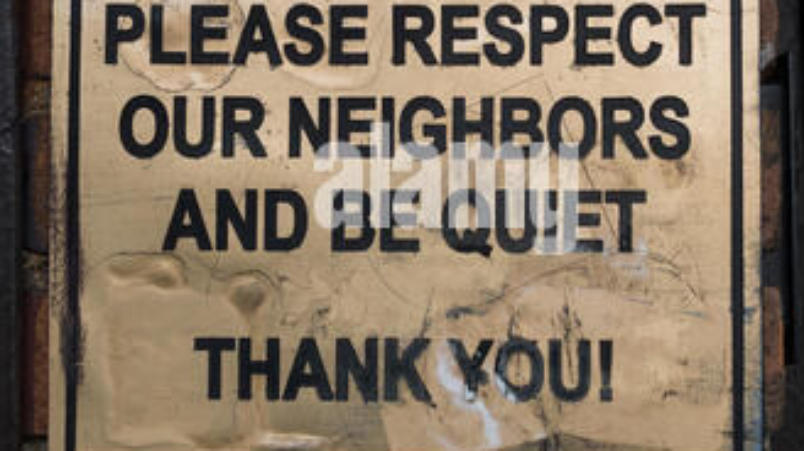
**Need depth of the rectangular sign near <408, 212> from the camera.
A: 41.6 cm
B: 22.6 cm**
A

